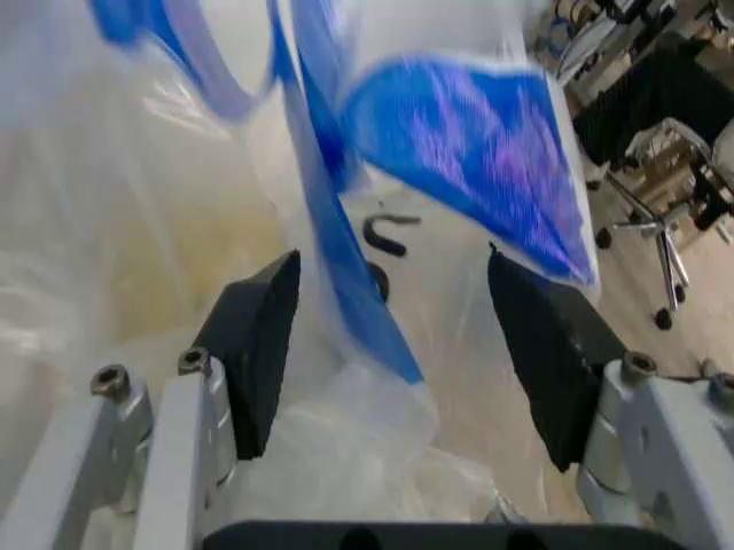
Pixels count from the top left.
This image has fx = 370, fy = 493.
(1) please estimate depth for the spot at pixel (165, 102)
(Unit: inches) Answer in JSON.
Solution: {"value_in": 10.4}
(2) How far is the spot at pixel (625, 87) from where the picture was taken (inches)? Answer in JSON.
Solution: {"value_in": 62.2}
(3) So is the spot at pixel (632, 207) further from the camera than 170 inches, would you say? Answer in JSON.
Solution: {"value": false}
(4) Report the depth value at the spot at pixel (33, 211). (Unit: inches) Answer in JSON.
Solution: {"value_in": 9.3}
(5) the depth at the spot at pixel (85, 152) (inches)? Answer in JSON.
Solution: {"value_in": 9.6}
